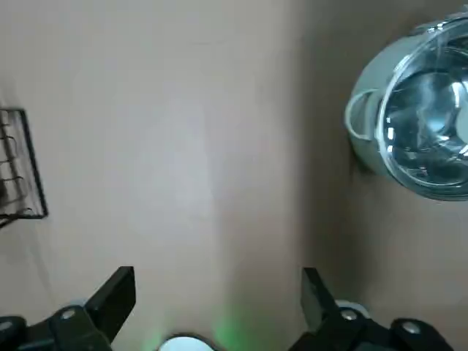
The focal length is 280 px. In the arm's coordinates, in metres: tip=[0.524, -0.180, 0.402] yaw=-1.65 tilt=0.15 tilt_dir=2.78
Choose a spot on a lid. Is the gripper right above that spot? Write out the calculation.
Lid: at (421, 133)
Where the gripper would land: (243, 150)
Error right in the image ≈ 0.289 m
Error up in the image ≈ 0.039 m
Image right, in the arm's axes = (cos(yaw), sin(yaw)) = (cos(-1.65), sin(-1.65)) = (-0.079, -0.997)
Image up, in the arm's axes = (-sin(yaw), cos(yaw)) = (0.997, -0.079)
Move = error right × image right + error up × image up = 0.289 × (-0.079, -0.997) + 0.039 × (0.997, -0.079) = (0.016, -0.291) m
Target = tip + move = (0.524, -0.180) + (0.016, -0.291) = (0.540, -0.471) m
Distance to move = √(0.016² + (-0.291)²) = 0.291 m
Lined up (within 0.02 m)? 0.291 ≥ 0.02, so no
